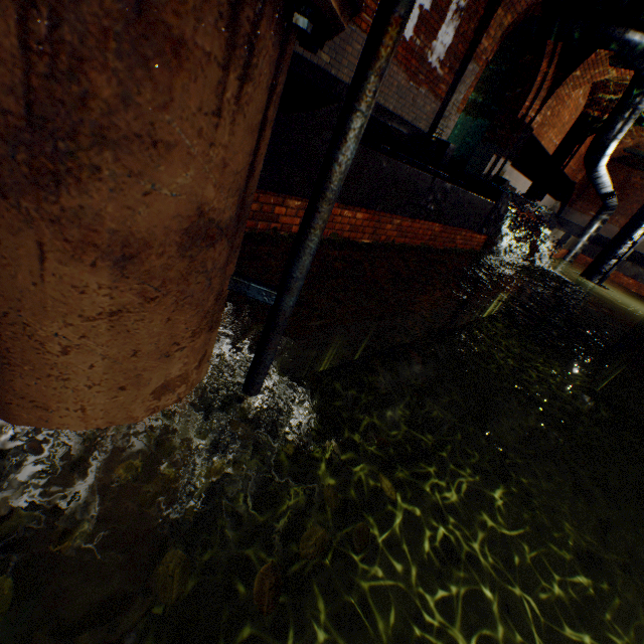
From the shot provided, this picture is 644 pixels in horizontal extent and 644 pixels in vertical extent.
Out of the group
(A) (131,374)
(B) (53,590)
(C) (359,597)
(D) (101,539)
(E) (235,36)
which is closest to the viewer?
(E) (235,36)

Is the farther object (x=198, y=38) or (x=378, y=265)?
(x=378, y=265)

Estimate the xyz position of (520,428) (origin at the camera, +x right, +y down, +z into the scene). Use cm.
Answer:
(632, 338, 1024)

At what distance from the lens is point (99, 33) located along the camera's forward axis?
0.63 m

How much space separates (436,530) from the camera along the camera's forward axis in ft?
20.3

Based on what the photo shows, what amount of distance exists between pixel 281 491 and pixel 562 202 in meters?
23.1

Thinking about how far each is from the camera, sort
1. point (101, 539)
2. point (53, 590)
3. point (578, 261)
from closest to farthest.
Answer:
point (101, 539) → point (53, 590) → point (578, 261)

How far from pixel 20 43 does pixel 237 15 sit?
0.43 meters

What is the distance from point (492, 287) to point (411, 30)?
8.77 metres

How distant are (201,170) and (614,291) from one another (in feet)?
82.3

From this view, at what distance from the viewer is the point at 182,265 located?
103 centimetres

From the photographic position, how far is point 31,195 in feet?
2.47

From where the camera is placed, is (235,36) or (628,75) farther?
(628,75)

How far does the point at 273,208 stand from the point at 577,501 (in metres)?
10.6

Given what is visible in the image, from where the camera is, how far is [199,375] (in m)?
1.57

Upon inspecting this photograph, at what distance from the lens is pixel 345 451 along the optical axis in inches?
253

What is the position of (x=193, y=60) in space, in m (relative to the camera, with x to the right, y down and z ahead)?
(-0.29, -0.58, 0.72)

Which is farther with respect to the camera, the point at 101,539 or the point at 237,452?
the point at 237,452

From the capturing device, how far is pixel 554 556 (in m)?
6.63

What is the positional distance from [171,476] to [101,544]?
1088 mm

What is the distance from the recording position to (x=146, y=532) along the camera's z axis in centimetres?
209

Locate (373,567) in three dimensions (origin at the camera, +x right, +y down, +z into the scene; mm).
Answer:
(830, 3927, 5160)

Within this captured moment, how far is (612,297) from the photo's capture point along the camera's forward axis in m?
19.0
